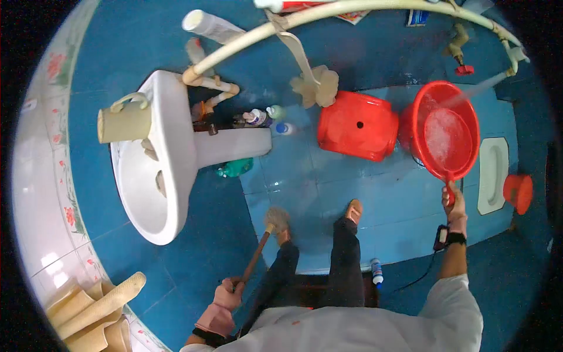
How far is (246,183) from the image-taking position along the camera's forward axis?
108.4cm

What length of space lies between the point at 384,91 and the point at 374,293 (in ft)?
3.479

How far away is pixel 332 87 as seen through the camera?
47.7cm

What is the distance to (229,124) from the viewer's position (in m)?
0.793

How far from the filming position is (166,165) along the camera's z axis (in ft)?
0.886

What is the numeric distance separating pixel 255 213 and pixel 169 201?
2.878 ft

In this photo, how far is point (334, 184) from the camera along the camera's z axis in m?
0.967

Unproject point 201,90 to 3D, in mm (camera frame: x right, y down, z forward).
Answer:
(-272, -299, 475)

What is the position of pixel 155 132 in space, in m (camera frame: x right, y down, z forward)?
(-0.245, -0.096, 0.261)

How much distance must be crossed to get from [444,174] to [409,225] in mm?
516

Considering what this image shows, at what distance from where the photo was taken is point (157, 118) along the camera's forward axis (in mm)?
250

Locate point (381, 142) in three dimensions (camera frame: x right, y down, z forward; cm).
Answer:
(38.3, -16.3, 63.5)

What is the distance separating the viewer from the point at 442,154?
0.421 meters

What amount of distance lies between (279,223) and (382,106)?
2.054 feet

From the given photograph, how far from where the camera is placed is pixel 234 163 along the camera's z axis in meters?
0.862

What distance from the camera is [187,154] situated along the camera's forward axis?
31.3 centimetres
